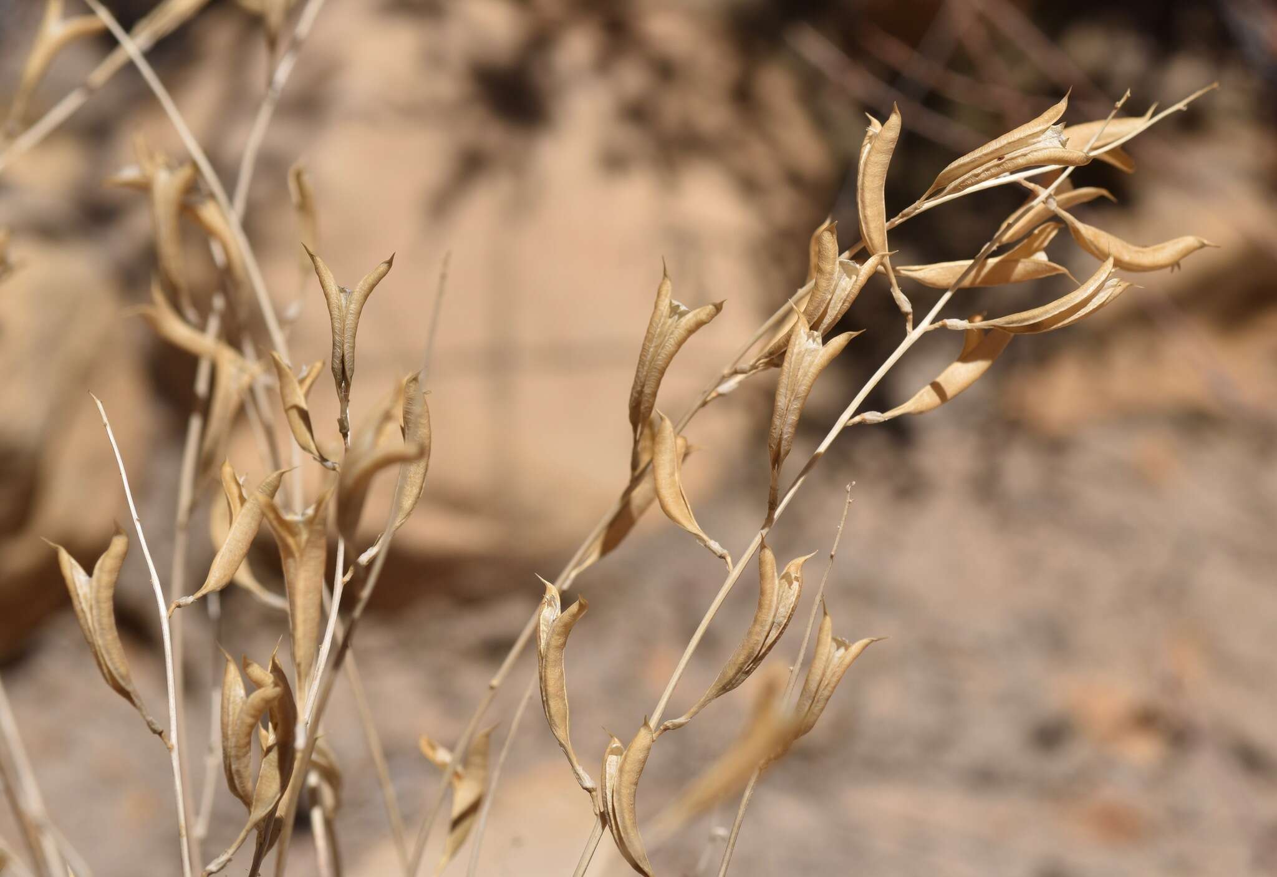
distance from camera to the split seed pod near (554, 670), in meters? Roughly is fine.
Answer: 0.15 meters, roughly.
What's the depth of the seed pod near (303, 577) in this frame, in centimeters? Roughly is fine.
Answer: 13 centimeters or so.
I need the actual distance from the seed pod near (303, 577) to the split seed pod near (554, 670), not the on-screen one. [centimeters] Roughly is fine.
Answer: Best guess: 3 centimeters.
